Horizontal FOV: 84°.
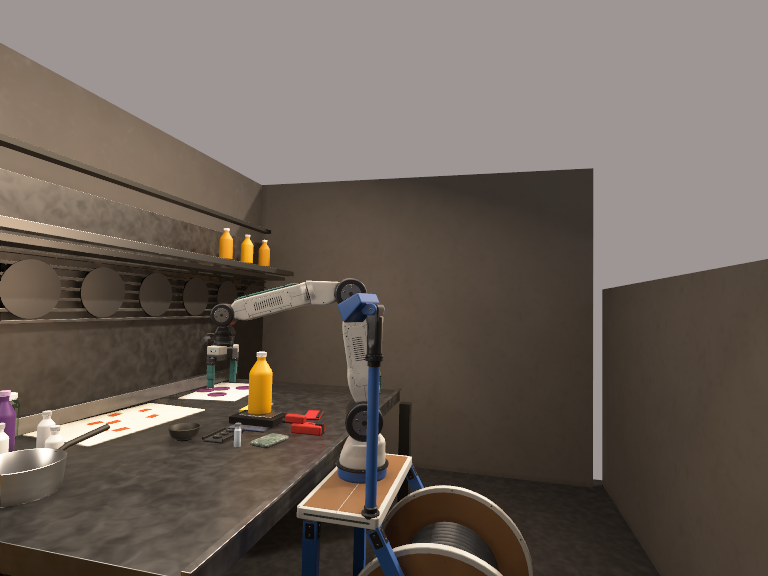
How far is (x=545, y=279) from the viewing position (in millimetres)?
3605

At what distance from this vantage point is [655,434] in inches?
94.46

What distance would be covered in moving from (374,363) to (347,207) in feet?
9.988

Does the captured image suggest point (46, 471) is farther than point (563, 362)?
No

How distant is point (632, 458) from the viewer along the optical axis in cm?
277.9

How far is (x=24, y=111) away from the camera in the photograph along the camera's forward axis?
6.932 ft

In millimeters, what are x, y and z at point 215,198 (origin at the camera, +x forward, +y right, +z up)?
(3579, -1405, 746)

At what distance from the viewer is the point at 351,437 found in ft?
4.682

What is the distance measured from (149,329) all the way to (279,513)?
5.877 feet

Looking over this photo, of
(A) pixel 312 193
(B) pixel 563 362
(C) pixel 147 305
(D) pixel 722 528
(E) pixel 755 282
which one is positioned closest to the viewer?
(E) pixel 755 282

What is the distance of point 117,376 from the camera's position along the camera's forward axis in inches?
93.47

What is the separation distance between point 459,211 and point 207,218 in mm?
2129

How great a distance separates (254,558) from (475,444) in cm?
199.1

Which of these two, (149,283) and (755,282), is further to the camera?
(149,283)

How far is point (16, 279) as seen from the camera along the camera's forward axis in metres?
1.813

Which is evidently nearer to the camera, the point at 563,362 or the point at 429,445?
the point at 563,362

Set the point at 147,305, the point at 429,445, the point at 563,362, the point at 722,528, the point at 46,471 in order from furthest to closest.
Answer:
the point at 429,445
the point at 563,362
the point at 147,305
the point at 722,528
the point at 46,471

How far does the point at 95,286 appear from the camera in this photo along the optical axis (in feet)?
7.134

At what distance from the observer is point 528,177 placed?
3680 mm

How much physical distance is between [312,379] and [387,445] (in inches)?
36.21

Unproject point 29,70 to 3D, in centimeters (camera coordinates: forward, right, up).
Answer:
(213.3, -176.2, 108.1)

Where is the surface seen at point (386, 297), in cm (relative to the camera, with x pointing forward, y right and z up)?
(393.0, 2.3, -8.7)

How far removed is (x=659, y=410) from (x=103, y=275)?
10.004 ft
